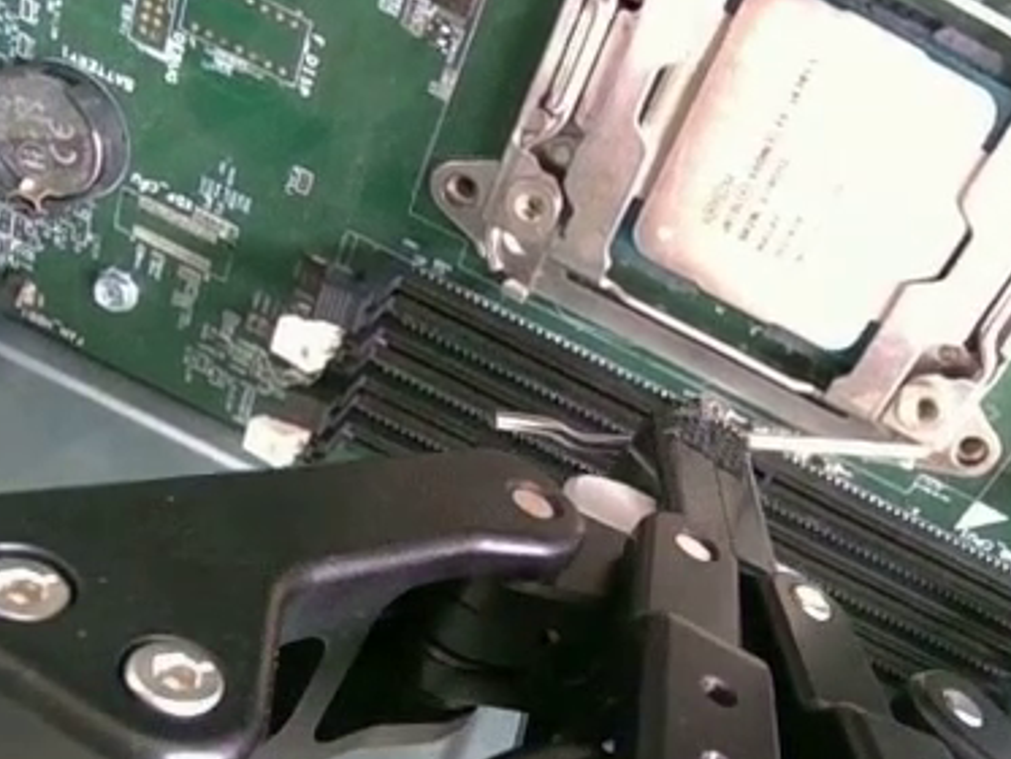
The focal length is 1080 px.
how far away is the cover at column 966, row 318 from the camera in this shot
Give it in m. About 0.162 m from the camera.
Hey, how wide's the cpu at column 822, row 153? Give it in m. 0.044 m or so.
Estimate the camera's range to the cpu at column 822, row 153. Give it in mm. That's 152 mm.
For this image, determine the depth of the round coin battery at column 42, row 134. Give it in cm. Estimated at 17.5 cm.
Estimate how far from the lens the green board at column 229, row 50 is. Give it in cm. It's roughly 16.9 cm from the lens.
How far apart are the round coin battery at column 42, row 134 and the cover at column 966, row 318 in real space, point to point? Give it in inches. Somewhere around 6.0 in.
